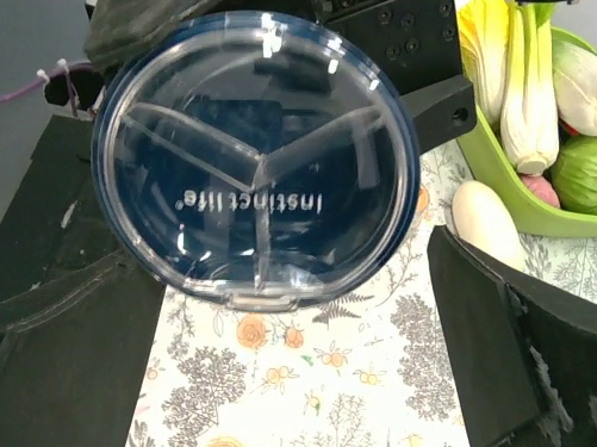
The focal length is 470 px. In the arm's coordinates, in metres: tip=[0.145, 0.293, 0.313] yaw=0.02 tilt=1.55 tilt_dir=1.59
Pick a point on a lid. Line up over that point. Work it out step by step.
Lid: pixel (257, 163)
Going straight down, the gripper lands at: (299, 241)
Error right in the image ≈ -0.020 m
Error up in the image ≈ -0.010 m (as if seen from straight overhead; perspective puts the point's pixel above the landing spot)
Image right, in the arm's axes = (cos(yaw), sin(yaw)) = (cos(0.02), sin(0.02)) = (1.000, 0.020)
Image up, in the arm's axes = (-sin(yaw), cos(yaw)) = (-0.020, 1.000)
Move = error right × image right + error up × image up = -0.020 × (1.000, 0.020) + (-0.010) × (-0.020, 1.000) = (-0.020, -0.010) m
Target = tip + move = (0.145, 0.293) + (-0.020, -0.010) = (0.125, 0.283) m
Distance to move = √((-0.020)² + (-0.010)²) = 0.022 m
Lined up before the move (within 0.02 m)? 0.022 ≥ 0.02, so no
